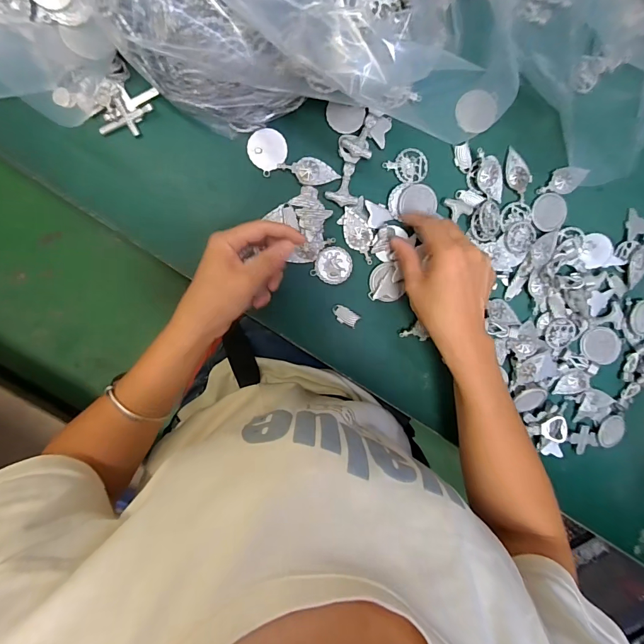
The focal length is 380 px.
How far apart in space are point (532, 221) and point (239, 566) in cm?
40.9

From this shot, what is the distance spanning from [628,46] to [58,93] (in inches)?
21.06

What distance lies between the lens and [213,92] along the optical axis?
0.975ft

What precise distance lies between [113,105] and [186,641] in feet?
1.266

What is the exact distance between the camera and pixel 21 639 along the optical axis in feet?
0.477

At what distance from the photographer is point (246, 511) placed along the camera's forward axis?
8.03 inches

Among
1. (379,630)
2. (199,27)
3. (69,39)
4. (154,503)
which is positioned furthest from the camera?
(69,39)

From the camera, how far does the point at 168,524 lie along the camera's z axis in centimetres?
19.5

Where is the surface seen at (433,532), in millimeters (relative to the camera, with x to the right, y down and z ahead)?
(67, 127, 240)

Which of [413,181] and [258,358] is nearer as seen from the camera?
[413,181]

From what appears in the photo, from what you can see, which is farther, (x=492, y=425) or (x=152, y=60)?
(x=492, y=425)

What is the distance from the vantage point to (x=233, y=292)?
0.298m

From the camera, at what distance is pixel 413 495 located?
0.823 feet

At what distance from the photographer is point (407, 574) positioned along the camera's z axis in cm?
21.7

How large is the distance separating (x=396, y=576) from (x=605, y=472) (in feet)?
1.285

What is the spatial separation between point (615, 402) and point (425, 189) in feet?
1.110

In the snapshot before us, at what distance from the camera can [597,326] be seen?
0.438 metres

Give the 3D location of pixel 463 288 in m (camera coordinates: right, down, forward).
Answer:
(0.116, -0.028, 0.320)

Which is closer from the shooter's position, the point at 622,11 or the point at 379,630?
the point at 379,630

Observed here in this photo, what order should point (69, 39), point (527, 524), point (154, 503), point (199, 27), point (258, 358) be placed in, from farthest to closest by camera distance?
point (258, 358) > point (527, 524) > point (69, 39) > point (199, 27) > point (154, 503)

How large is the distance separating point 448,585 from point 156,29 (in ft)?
1.293

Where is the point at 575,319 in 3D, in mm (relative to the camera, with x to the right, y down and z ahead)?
(274, -4, 428)

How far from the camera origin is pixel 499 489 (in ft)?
1.199
